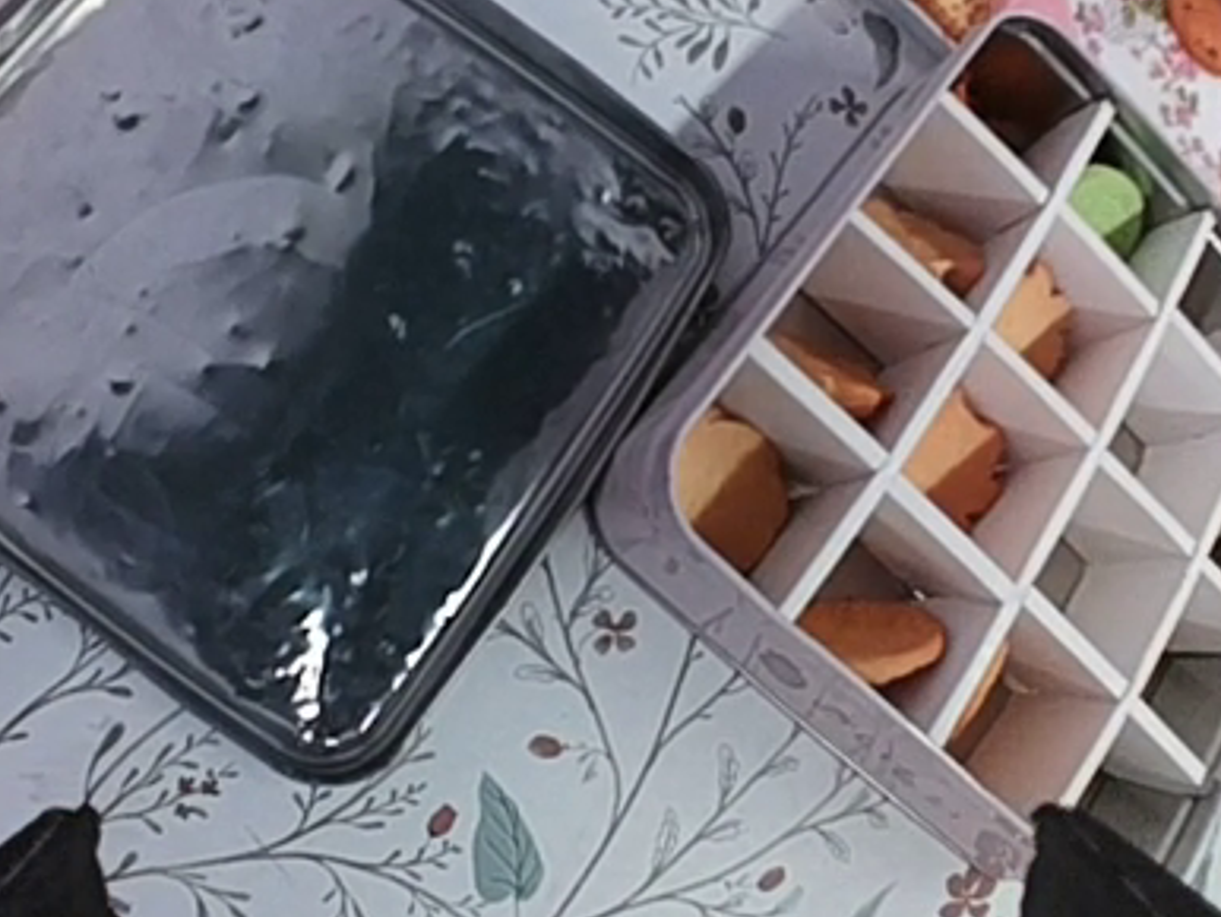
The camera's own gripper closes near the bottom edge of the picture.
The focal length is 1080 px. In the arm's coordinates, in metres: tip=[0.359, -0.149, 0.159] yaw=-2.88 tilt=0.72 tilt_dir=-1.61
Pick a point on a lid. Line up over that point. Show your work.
Lid: at (260, 324)
Spot straight below the gripper: (404, 717)
Gap right in the picture ≈ -0.037 m
Gap up in the picture ≈ 0.092 m
Picture right, in the arm's axes = (cos(yaw), sin(yaw)) = (cos(-2.88), sin(-2.88)) = (-0.966, -0.259)
Picture up, in the arm's axes = (-sin(yaw), cos(yaw)) = (0.259, -0.966)
Move = gap right × picture right + gap up × picture up = -0.037 × (-0.966, -0.259) + 0.092 × (0.259, -0.966) = (0.060, -0.079) m
Target = tip + move = (0.359, -0.149) + (0.060, -0.079) = (0.419, -0.228) m
Distance to move = √(0.060² + (-0.079)²) = 0.099 m
Lined up before moving (within 0.02 m)? 0.099 ≥ 0.02, so no
